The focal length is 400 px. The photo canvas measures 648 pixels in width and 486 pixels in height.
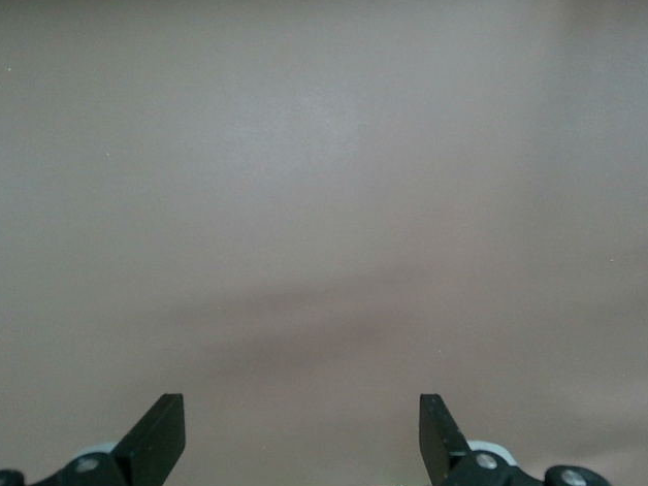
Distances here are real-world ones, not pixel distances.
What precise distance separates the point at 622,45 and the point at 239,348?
0.791m

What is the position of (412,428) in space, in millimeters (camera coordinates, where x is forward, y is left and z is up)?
(701, -157, -330)

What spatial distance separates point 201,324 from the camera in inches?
25.42

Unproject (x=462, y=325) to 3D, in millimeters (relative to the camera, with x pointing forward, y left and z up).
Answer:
(683, -239, -142)

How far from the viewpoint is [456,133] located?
63.8cm

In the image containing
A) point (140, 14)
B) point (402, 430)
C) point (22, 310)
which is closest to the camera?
point (140, 14)

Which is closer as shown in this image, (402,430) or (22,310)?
(22,310)

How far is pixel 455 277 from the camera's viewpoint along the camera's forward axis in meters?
0.670

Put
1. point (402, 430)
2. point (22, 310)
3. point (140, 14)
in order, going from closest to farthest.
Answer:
1. point (140, 14)
2. point (22, 310)
3. point (402, 430)

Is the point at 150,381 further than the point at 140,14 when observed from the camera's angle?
Yes

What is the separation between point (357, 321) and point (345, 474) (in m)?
0.284

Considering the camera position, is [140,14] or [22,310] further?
[22,310]

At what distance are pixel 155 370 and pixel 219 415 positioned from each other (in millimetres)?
130

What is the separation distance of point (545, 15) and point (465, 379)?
60.9 cm

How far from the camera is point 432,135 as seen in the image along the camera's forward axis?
0.635m

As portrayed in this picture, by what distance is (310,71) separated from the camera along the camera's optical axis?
60.6 cm

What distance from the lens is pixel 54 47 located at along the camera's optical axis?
0.574 meters

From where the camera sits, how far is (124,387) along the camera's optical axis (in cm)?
64.9

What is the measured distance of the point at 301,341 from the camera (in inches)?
26.07

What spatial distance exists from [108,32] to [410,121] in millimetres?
461

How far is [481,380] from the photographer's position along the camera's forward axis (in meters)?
0.700

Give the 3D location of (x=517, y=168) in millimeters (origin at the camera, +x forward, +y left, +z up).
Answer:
(654, -319, 122)

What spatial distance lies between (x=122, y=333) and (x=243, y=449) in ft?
0.925
